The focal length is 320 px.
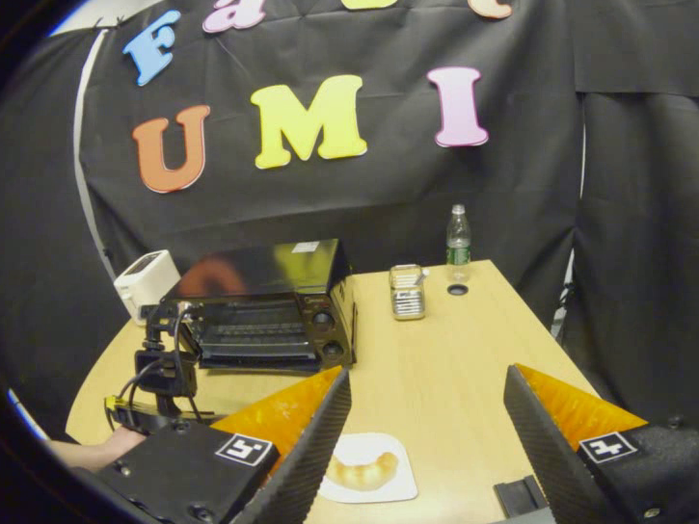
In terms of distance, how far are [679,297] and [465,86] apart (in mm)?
966

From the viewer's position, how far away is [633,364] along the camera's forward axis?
0.623m

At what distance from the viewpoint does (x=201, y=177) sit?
2.971ft

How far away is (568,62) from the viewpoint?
2.009ft

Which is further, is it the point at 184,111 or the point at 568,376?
the point at 184,111

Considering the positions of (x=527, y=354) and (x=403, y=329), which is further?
(x=403, y=329)

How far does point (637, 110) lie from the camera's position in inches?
17.77

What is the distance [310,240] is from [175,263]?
531 mm

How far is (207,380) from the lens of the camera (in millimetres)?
555

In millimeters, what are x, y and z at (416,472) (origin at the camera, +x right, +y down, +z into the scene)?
(69, 331, 322)

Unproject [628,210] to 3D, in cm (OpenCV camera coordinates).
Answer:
(79.8, -17.3, 61.0)

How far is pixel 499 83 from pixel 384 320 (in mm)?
880

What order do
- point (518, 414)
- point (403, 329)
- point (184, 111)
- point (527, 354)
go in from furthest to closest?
1. point (184, 111)
2. point (403, 329)
3. point (527, 354)
4. point (518, 414)

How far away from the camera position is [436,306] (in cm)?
69.0

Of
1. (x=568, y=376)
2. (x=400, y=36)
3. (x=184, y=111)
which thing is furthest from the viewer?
(x=184, y=111)

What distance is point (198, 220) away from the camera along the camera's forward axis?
96.1cm

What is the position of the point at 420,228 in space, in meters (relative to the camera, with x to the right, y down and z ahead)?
(0.230, -0.123, 0.975)

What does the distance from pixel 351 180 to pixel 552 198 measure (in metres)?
0.698

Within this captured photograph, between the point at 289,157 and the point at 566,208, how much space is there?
969 millimetres

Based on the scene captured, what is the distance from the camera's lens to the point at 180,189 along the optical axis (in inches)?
35.85

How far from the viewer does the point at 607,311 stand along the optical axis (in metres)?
0.760

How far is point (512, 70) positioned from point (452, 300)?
0.852m
